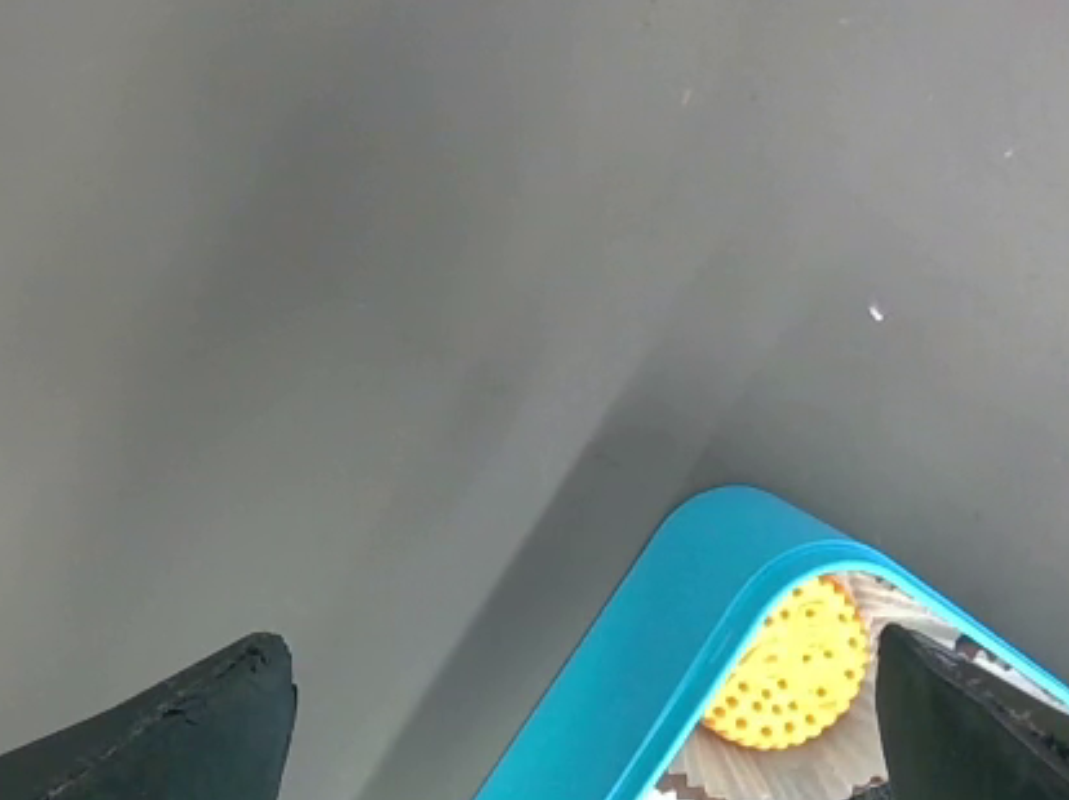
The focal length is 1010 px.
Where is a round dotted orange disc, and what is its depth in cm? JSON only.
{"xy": [788, 672], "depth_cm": 24.4}
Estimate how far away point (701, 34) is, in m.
0.22
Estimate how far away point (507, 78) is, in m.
0.21
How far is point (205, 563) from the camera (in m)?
0.22
